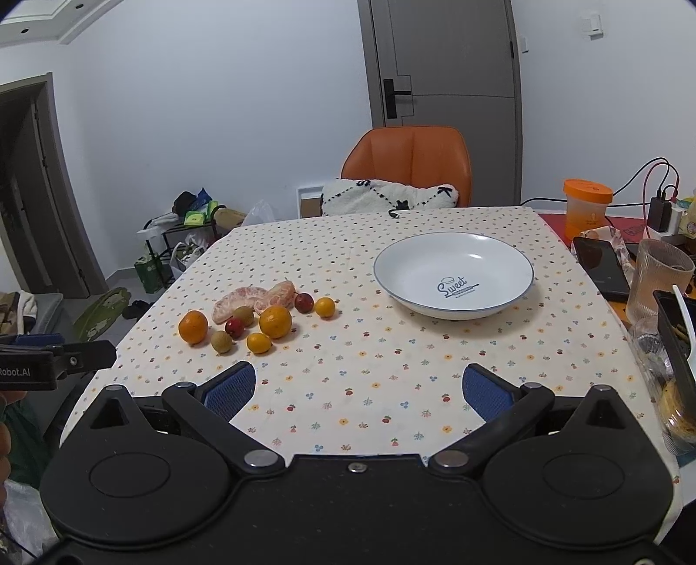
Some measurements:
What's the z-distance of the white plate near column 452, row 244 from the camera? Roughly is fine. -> 48 cm
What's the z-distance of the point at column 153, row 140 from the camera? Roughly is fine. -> 177 cm
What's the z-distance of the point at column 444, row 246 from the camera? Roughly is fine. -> 48 cm
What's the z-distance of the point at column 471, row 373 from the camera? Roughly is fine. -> 12 cm
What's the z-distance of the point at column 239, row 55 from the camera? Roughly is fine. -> 149 cm
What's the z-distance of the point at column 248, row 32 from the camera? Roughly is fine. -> 140 cm
